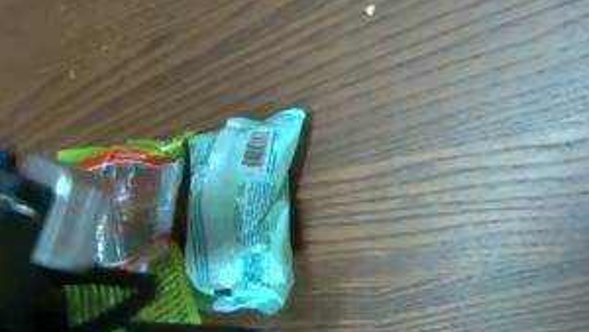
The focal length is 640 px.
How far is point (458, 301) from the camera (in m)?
0.362
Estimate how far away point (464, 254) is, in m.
0.359
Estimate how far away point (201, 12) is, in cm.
43.2
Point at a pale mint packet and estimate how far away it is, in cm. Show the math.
Location: (240, 260)
Endpoints: (240, 308), (247, 119)
Apparent size = sqrt((247 - 240)^2 + (308 - 119)^2) = 189 px
Physical size ≈ 11.5 cm
Depth = focal length * physical size / apparent size = 640 * 11.5 / 189 = 38.9 cm
